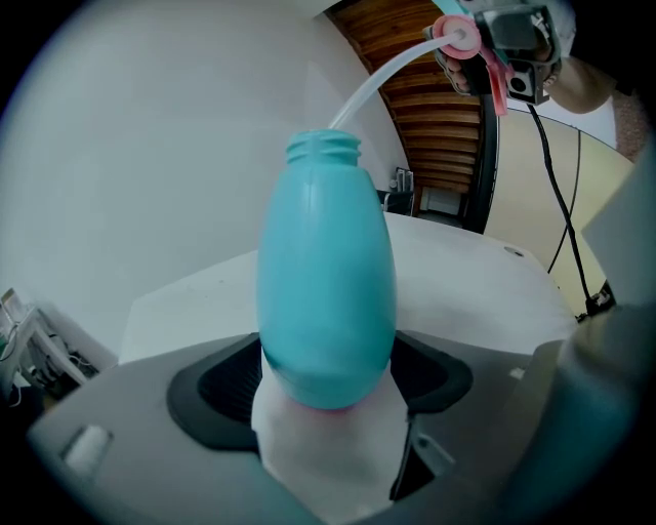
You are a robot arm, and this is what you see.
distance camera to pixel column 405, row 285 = 193 millimetres.
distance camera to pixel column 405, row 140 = 2021 millimetres.
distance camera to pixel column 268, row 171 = 871 millimetres.
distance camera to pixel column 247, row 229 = 903 millimetres.
